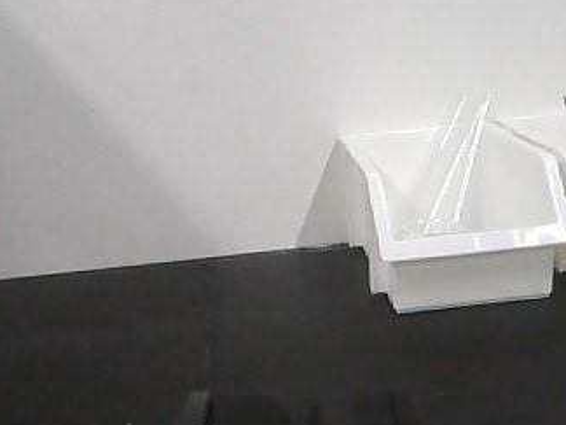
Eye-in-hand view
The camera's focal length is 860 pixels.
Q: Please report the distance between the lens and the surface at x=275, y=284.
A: ~77.8 centimetres
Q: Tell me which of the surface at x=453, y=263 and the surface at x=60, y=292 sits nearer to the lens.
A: The surface at x=453, y=263
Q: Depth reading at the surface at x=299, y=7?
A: ~82.3 centimetres
